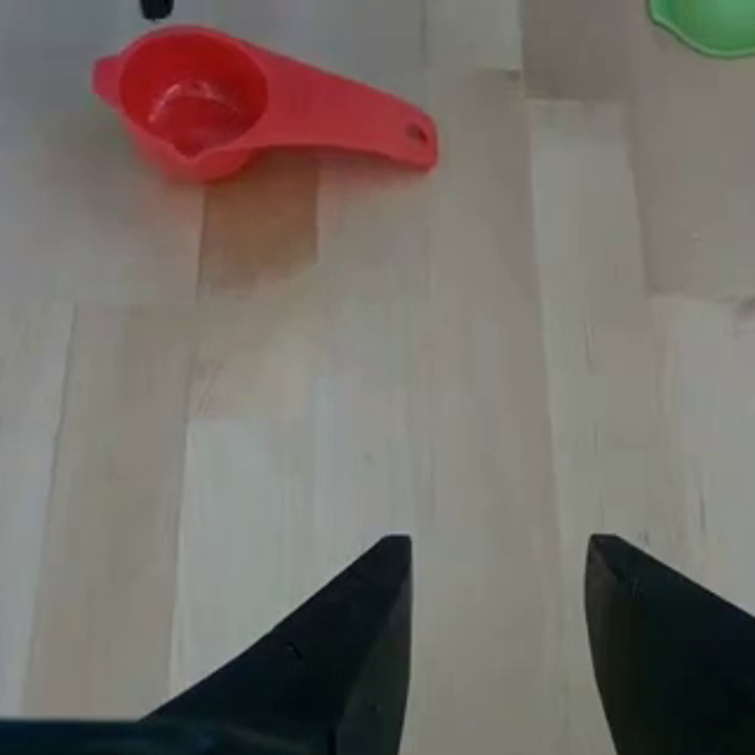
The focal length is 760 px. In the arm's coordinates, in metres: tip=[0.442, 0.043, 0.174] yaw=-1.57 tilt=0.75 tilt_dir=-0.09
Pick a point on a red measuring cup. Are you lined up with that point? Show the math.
Red measuring cup: at (217, 102)
Going straight down, the gripper lands at: (414, 671)
Offset right in the image ≈ -0.087 m
Offset up in the image ≈ 0.226 m
Image right, in the arm's axes = (cos(yaw), sin(yaw)) = (cos(-1.57), sin(-1.57)) = (0.001, -1.000)
Image up, in the arm's axes = (-sin(yaw), cos(yaw)) = (1.000, 0.001)
Move = offset right × image right + offset up × image up = -0.087 × (0.001, -1.000) + 0.226 × (1.000, 0.001) = (0.226, 0.087) m
Goal = tip + move = (0.442, 0.043) + (0.226, 0.087) = (0.668, 0.130) m
Length of the move = √(0.226² + 0.087²) = 0.242 m
Lined up (within 0.02 m)? 0.242 ≥ 0.02, so no
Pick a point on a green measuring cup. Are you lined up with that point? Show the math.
Green measuring cup: at (725, 34)
Going straight down, the gripper lands at: (414, 671)
Offset right in the image ≈ 0.147 m
Offset up in the image ≈ 0.293 m
Image right, in the arm's axes = (cos(yaw), sin(yaw)) = (cos(-1.57), sin(-1.57)) = (0.001, -1.000)
Image up, in the arm's axes = (-sin(yaw), cos(yaw)) = (1.000, 0.001)
Move = offset right × image right + offset up × image up = 0.147 × (0.001, -1.000) + 0.293 × (1.000, 0.001) = (0.293, -0.147) m
Goal = tip + move = (0.442, 0.043) + (0.293, -0.147) = (0.735, -0.104) m
Length of the move = √(0.293² + (-0.147)²) = 0.328 m
Lined up (within 0.02 m)? 0.328 ≥ 0.02, so no
